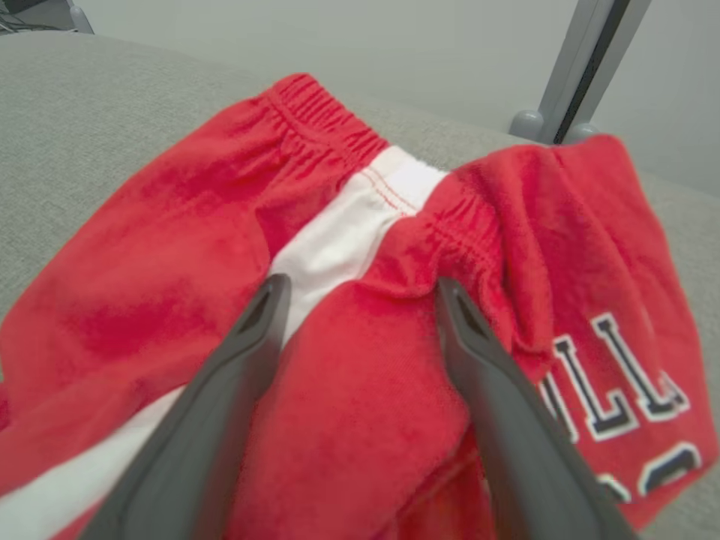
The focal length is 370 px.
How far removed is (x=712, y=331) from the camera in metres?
0.15

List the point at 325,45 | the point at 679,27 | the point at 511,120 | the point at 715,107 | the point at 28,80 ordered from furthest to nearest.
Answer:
the point at 325,45 → the point at 511,120 → the point at 715,107 → the point at 679,27 → the point at 28,80

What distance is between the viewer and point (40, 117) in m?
0.25

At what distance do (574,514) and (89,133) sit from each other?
308 millimetres

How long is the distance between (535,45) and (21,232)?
49.5cm

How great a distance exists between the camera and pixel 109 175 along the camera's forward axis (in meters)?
0.21

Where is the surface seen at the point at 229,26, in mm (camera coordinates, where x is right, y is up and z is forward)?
(-213, 399, 590)

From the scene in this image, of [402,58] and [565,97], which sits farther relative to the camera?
[402,58]

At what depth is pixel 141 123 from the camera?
0.25 m

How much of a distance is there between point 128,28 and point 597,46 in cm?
82.2

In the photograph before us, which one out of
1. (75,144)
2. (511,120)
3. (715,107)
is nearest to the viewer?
(75,144)

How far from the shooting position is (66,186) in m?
0.20

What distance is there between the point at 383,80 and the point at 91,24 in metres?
0.69

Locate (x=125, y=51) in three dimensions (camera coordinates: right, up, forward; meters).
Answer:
(-0.229, 0.214, 0.350)

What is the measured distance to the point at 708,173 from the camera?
408mm

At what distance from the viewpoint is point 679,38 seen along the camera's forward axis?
0.34 meters

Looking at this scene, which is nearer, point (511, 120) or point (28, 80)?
point (28, 80)

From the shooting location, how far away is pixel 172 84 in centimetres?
29.4

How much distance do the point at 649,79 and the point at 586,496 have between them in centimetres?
49.0

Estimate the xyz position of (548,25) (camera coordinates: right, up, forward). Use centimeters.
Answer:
(20.6, 26.8, 38.6)

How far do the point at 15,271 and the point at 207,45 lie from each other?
63.1 centimetres

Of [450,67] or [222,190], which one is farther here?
[450,67]

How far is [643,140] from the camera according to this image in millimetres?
421
